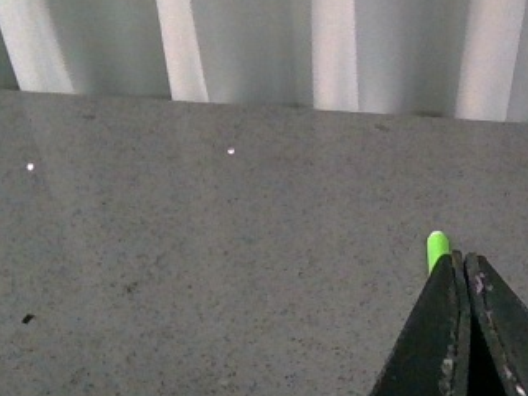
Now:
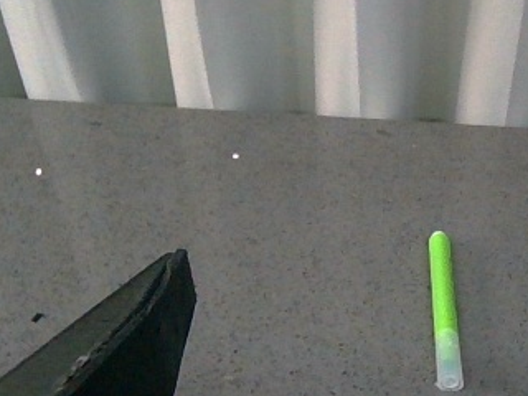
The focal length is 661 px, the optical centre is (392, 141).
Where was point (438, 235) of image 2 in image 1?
[436, 234]
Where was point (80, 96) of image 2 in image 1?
[72, 88]
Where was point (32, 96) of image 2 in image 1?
[24, 88]
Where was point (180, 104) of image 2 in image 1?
[175, 97]
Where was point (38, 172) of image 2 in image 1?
[30, 167]
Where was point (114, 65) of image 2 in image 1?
[108, 57]
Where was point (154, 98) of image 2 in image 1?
[148, 90]
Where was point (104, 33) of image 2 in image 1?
[98, 25]
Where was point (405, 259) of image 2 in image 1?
[402, 260]
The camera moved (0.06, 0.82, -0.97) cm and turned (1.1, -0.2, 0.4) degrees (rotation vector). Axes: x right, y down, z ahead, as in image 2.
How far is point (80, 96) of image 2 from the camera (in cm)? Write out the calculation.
Same point in image 1: (72, 88)
Lens distortion: small
Without the rotation = (72, 88) rotated by (-1.1, 0.2, -0.4) degrees = (75, 103)
Shift in y = 103 − 96 = 7 px, too small to triangulate
Depth ≈ 68.1 cm
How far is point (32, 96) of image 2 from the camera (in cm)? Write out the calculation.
Same point in image 1: (24, 88)
Lens distortion: small
Without the rotation = (24, 88) rotated by (-1.1, 0.2, -0.4) degrees = (27, 103)
Shift in y = 103 − 96 = 7 px, too small to triangulate
Depth ≈ 68.6 cm
